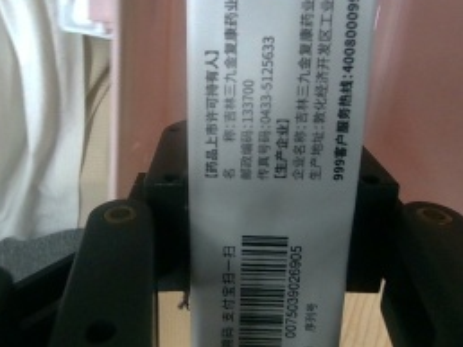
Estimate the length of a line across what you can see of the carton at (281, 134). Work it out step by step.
Actual size ≈ 3.0 cm
Edge pixels: (187, 134), (361, 134)
Apparent size = 361 - 187 = 174 px
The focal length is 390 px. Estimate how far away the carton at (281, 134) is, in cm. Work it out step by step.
Depth = focal length · actual size / apparent size = 390 · 3.0 / 174 = 6.7 cm
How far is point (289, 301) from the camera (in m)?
0.078
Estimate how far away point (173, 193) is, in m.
0.078
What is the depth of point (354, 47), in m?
0.063
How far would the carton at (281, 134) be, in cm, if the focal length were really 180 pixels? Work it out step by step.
Depth = focal length · actual size / apparent size = 180 · 3.0 / 174 = 3.1 cm
